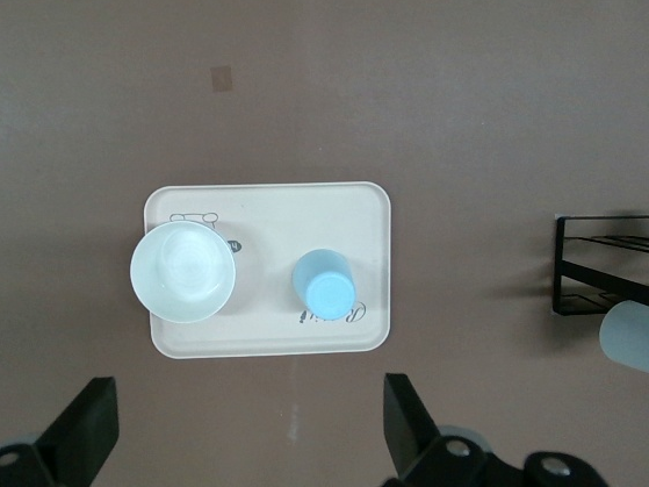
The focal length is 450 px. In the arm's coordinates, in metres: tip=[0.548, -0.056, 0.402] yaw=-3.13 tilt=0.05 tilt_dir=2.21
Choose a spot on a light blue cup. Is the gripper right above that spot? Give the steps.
Light blue cup: at (322, 277)
Where the gripper would land: (263, 221)
Error right in the image: about 0.062 m
Error up in the image: about -0.050 m
Image right, in the arm's axes = (cos(yaw), sin(yaw)) = (cos(-3.13), sin(-3.13)) = (-1.000, -0.012)
Image up, in the arm's axes = (-sin(yaw), cos(yaw)) = (0.012, -1.000)
Move = error right * image right + error up * image up = 0.062 * (-1.000, -0.012) + (-0.050) * (0.012, -1.000) = (-0.063, 0.049) m
New position = tip + move = (0.548, -0.056) + (-0.063, 0.049) = (0.485, -0.007) m
Distance to move = sqrt((-0.063)^2 + 0.049^2) = 0.080 m
Lined up (within 0.02 m)? 0.080 >= 0.02, so no
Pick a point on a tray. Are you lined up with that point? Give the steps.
Tray: at (271, 224)
Where the gripper would land: (263, 221)
Error right in the image: about 0.009 m
Error up in the image: about -0.005 m
Image right, in the arm's axes = (cos(yaw), sin(yaw)) = (cos(-3.13), sin(-3.13)) = (-1.000, -0.012)
Image up, in the arm's axes = (-sin(yaw), cos(yaw)) = (0.012, -1.000)
Move = error right * image right + error up * image up = 0.009 * (-1.000, -0.012) + (-0.005) * (0.012, -1.000) = (-0.009, 0.005) m
New position = tip + move = (0.548, -0.056) + (-0.009, 0.005) = (0.539, -0.051) m
Distance to move = sqrt((-0.009)^2 + 0.005^2) = 0.010 m
Lined up (within 0.02 m)? 0.010 < 0.02, so yes
